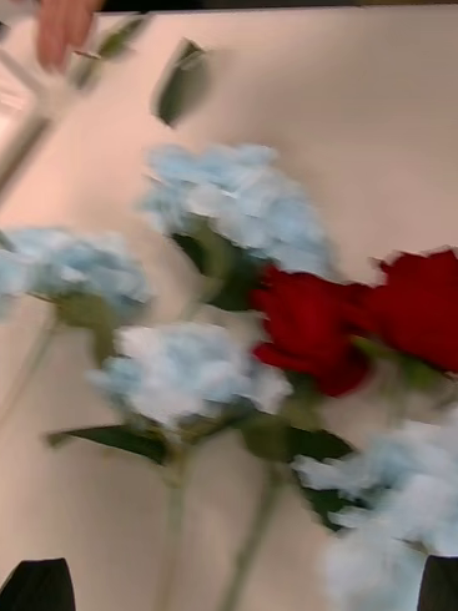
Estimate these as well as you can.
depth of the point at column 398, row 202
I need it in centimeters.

The camera is 37.5cm from the point at column 398, row 202.

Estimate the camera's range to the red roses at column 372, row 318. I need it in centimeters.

Somewhere near 28.0cm.

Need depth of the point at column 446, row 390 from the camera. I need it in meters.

Somewhere near 0.299m.

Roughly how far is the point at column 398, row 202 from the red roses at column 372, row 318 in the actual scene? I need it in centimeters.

~13.7cm

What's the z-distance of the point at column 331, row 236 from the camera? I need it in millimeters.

The depth is 395mm.

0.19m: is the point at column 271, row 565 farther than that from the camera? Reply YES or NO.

YES

